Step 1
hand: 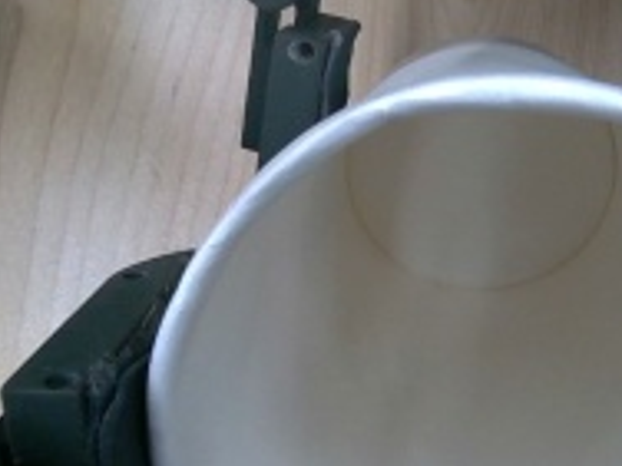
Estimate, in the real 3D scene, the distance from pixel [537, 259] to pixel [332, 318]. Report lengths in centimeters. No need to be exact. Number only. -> 4
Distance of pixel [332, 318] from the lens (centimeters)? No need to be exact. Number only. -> 10
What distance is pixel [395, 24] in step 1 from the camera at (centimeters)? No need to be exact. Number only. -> 22
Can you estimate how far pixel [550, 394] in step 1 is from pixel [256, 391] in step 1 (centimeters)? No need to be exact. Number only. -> 4
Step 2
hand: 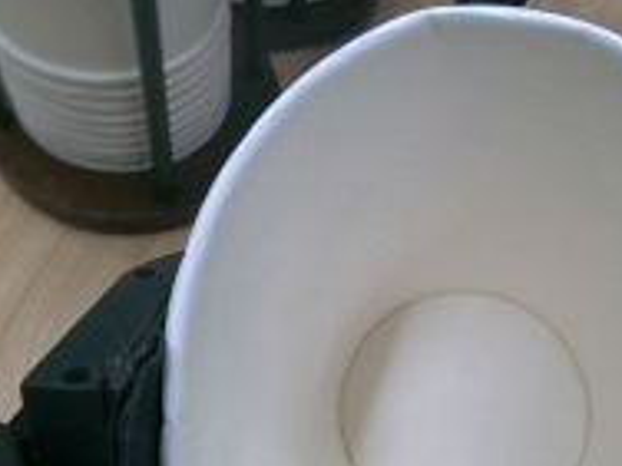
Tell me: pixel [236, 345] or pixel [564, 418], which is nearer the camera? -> pixel [236, 345]
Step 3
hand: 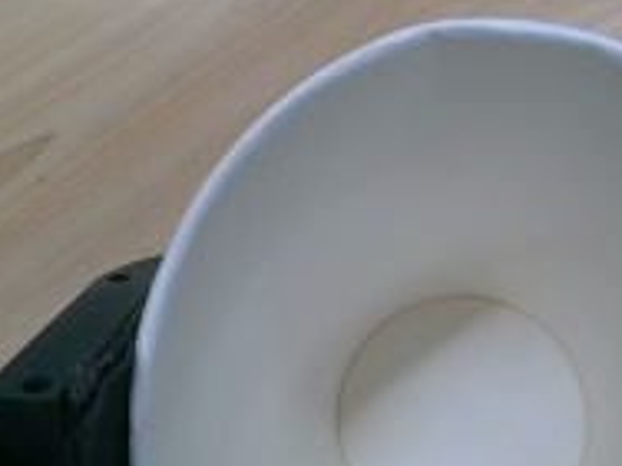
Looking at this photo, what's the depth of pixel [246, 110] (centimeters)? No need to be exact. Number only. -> 21
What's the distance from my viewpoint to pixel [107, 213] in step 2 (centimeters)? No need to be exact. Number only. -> 25
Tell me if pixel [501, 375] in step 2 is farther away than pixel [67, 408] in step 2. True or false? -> true
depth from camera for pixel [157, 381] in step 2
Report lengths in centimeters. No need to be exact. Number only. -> 8
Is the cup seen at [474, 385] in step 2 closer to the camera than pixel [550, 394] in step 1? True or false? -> false
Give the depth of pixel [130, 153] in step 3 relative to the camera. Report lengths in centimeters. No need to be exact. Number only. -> 20
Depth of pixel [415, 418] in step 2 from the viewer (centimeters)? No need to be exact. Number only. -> 12
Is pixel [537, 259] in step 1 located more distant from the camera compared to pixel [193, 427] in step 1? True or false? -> true
